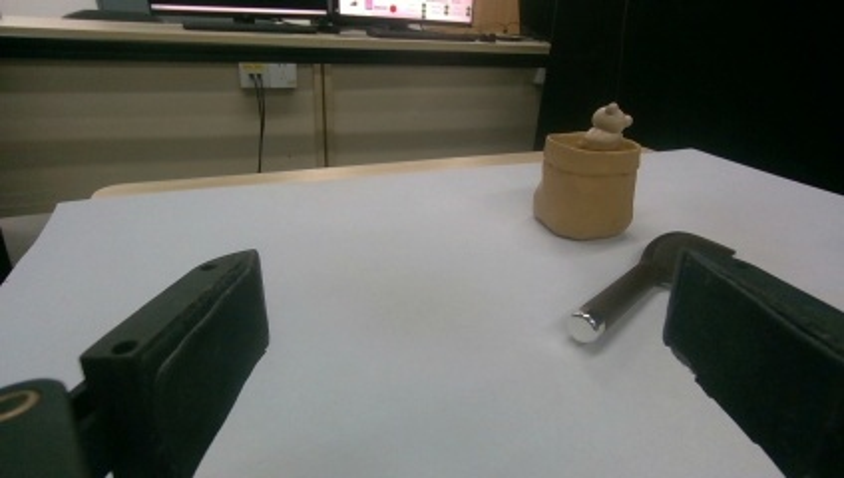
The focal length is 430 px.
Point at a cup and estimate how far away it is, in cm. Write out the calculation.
Position in the image: (586, 184)
Edge pixels: (542, 181), (634, 194)
Size in pixels = √((634 - 542)² + (194 - 181)²) = 93 px
Physical size ≈ 7.7 cm
Distance = focal length · physical size / size in pixels = 430 · 7.7 / 93 = 35.6 cm
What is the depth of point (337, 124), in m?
1.518
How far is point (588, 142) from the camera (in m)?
0.378
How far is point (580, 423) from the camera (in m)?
0.205
